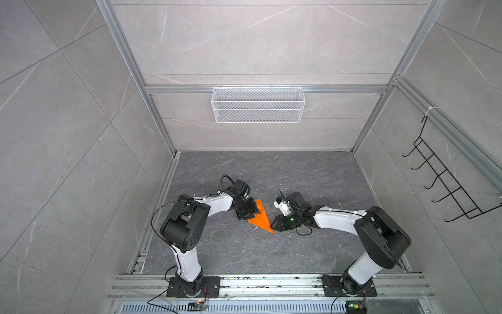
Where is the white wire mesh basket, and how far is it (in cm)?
(236, 108), 95.9 cm
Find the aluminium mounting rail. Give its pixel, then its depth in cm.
(123, 286), 75.8 cm
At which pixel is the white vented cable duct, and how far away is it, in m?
(125, 307), 0.709 m
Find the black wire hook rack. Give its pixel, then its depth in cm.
(449, 198), 65.3 cm
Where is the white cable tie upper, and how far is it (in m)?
(430, 107), 0.715 m
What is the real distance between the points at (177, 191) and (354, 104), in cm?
107.2
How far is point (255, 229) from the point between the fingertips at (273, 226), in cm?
8.5
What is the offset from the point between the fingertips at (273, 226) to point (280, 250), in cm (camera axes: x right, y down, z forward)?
2.8, 9.0, -4.6
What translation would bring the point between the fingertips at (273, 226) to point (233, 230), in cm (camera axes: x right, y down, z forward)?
-18.4, 2.3, 0.7
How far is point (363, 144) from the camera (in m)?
1.21
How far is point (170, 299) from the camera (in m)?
0.72
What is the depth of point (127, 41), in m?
0.79
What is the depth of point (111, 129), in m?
0.75
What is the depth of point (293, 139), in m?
1.22
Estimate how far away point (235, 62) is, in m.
0.85
